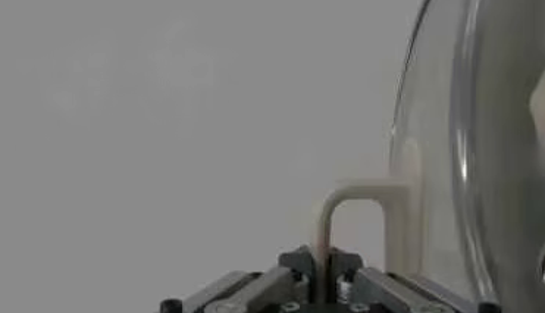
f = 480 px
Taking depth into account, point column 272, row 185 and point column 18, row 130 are 25.9 centimetres apart.
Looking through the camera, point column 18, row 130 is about 48.8 centimetres away.
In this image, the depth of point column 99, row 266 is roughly 49.2 centimetres.
